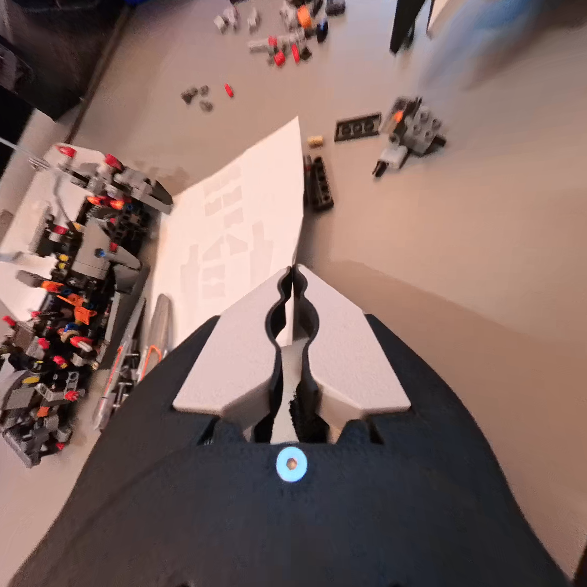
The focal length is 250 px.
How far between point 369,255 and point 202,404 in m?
0.131

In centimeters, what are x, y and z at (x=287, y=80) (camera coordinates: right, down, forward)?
(-0.5, -18.6, 21.5)

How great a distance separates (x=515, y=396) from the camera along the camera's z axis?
4.69 inches

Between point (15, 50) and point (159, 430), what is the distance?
0.509 metres

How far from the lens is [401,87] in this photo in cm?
17.4

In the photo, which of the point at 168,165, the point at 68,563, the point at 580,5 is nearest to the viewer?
the point at 68,563

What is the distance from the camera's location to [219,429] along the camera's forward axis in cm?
5.8

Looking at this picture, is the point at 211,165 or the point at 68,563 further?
the point at 211,165

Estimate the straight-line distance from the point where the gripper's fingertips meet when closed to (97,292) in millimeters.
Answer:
191

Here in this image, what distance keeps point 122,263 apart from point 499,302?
27.1 cm

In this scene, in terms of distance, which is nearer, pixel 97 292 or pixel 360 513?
pixel 360 513

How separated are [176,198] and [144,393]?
223 millimetres

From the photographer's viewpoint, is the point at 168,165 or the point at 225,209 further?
the point at 168,165

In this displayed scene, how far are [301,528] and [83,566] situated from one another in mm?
34

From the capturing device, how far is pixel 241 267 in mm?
191

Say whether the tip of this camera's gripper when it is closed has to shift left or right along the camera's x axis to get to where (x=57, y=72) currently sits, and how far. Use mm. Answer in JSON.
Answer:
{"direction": "left", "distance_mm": 319}

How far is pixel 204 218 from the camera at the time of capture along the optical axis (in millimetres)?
218

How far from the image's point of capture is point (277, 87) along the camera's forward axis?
21.9 centimetres

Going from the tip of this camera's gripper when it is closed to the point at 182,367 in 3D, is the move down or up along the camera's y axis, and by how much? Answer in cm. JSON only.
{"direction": "down", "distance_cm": 3.8}

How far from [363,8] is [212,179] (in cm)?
18.3

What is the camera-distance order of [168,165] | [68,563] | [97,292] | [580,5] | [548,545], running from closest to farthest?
[68,563], [548,545], [580,5], [97,292], [168,165]

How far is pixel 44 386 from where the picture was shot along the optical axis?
0.214m

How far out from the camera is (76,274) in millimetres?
221

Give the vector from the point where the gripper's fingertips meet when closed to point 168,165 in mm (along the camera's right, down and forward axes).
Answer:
(-129, -117, 103)

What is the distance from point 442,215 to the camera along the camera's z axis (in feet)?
0.484

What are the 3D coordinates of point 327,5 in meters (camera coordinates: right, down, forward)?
(0.028, -0.241, 0.206)

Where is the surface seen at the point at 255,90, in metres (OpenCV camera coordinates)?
(-0.035, -0.188, 0.228)
